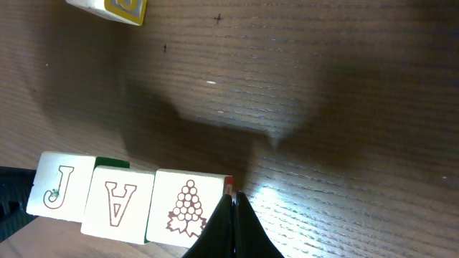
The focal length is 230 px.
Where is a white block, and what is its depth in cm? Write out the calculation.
Position in the image: (59, 190)
Opposite edges: (53, 217), (68, 153)
Size in pixels = √((68 - 53)² + (217 - 153)²) = 66 px
Physical size ≈ 2.9 cm
Distance from the camera = focal length × physical size / size in pixels = 230 × 2.9 / 66 = 10.1 cm
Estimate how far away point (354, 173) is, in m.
0.110
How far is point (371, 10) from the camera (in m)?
0.102
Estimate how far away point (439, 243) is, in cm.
10.0
